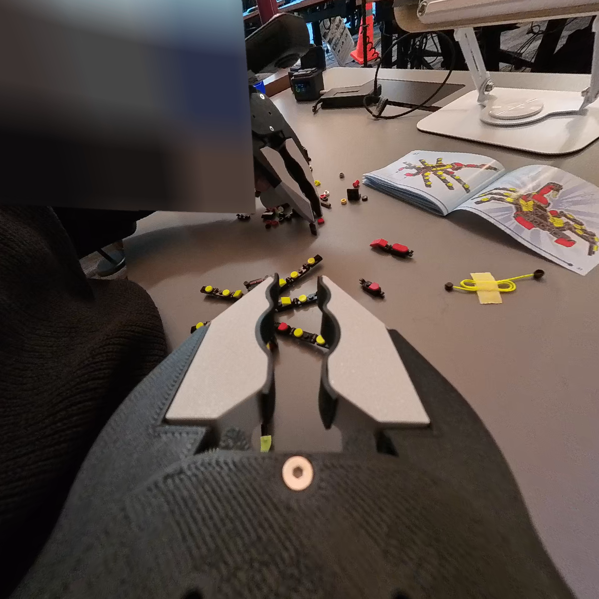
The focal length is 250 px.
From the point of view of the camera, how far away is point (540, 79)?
1.374ft

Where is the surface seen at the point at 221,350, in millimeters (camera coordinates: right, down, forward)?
(-26, 17, 83)

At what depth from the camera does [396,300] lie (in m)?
0.232

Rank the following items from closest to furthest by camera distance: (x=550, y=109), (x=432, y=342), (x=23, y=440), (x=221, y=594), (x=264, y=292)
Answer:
(x=221, y=594) < (x=264, y=292) < (x=23, y=440) < (x=432, y=342) < (x=550, y=109)

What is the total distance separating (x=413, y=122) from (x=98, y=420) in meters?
0.586

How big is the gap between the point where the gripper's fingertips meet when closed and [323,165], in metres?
0.351

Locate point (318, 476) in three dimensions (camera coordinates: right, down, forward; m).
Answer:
(0.004, 0.035, 0.050)

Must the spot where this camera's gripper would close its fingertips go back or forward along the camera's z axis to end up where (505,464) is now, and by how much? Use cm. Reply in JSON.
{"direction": "back", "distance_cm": 9.8}

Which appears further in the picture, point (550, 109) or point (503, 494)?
point (550, 109)

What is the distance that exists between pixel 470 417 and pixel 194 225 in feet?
1.416

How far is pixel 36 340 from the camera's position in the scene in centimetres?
16.5

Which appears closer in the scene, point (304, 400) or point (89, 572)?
point (89, 572)

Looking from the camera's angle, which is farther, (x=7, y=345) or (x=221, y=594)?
(x=7, y=345)

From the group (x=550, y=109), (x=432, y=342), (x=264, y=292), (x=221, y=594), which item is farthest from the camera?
(x=550, y=109)

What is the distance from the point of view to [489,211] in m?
0.246

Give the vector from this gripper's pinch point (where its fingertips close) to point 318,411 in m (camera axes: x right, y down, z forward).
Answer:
(0.014, 0.098, 0.036)

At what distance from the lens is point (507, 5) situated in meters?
0.248

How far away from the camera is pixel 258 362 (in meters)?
0.079

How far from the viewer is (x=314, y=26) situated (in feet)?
8.276

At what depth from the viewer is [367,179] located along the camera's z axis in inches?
13.92

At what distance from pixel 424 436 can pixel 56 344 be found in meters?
0.226

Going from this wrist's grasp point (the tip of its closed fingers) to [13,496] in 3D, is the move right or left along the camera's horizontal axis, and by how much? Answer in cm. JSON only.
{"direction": "left", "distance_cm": 15.1}

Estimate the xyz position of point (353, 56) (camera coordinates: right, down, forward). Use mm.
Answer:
(589, -2641, 2736)

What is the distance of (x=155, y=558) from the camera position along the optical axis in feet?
0.130

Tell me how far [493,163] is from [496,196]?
0.074m

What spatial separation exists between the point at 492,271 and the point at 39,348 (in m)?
0.352
